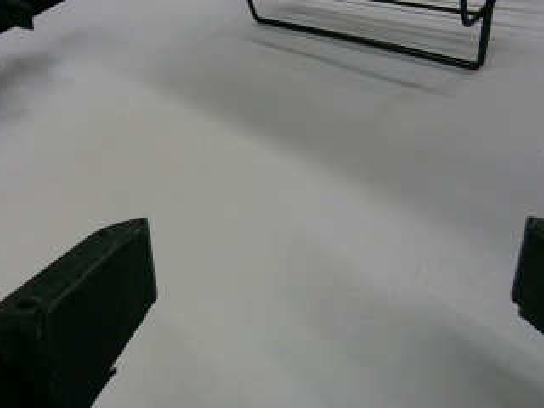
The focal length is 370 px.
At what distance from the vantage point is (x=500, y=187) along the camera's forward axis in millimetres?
150

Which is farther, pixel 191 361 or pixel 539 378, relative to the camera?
pixel 191 361

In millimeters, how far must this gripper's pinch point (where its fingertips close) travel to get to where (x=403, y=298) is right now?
48

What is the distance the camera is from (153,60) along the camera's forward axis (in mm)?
331

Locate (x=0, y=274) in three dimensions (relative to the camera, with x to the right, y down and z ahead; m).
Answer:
(-0.146, 0.038, 0.209)

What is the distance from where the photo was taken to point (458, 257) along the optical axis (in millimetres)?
137

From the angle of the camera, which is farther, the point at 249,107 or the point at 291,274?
the point at 249,107

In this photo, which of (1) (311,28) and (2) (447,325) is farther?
(1) (311,28)

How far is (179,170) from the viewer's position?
0.725 feet

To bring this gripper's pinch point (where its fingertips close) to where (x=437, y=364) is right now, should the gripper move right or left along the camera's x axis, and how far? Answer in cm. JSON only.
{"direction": "right", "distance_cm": 3.7}

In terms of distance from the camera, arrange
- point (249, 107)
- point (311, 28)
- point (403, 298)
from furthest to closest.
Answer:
1. point (311, 28)
2. point (249, 107)
3. point (403, 298)

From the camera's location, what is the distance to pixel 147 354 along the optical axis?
0.497 feet

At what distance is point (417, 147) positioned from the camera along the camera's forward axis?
0.178 metres

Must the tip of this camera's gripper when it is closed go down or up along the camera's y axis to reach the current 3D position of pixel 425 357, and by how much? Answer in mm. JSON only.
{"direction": "down", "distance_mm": 45}

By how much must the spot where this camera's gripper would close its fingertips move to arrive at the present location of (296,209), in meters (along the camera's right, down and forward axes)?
(-0.005, -0.004, 0.064)

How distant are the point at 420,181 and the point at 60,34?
0.467 metres

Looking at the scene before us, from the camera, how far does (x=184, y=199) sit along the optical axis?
203mm

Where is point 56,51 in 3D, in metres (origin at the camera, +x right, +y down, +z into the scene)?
(-0.233, -0.166, 0.416)

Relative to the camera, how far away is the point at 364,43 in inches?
9.89

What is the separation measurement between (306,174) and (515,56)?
13.9cm

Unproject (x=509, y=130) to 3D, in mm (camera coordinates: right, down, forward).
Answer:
(114, -35, 168)

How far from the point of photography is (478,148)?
6.55 inches

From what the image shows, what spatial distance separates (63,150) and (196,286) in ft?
0.579

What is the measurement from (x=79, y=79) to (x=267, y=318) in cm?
31.5

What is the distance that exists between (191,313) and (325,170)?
92 mm

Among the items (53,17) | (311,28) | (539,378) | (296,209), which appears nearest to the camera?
(539,378)
